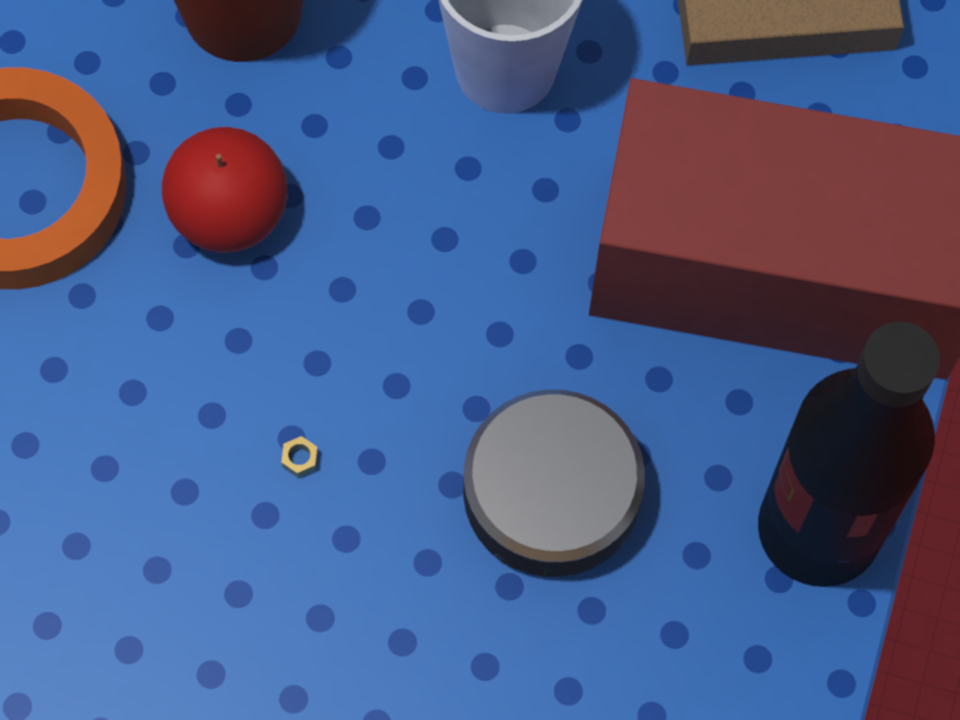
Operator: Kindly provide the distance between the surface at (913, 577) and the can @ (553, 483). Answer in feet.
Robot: 3.0 feet
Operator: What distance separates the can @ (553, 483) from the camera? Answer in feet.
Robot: 4.0 feet
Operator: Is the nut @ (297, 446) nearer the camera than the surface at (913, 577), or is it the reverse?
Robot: the nut @ (297, 446)
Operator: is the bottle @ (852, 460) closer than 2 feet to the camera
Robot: no
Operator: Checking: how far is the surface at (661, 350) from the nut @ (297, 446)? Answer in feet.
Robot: 0.6 feet
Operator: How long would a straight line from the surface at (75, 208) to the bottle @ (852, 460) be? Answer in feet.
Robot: 1.4 feet
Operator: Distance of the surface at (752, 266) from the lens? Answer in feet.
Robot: 3.9 feet
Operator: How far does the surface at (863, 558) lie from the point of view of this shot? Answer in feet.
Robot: 3.9 feet
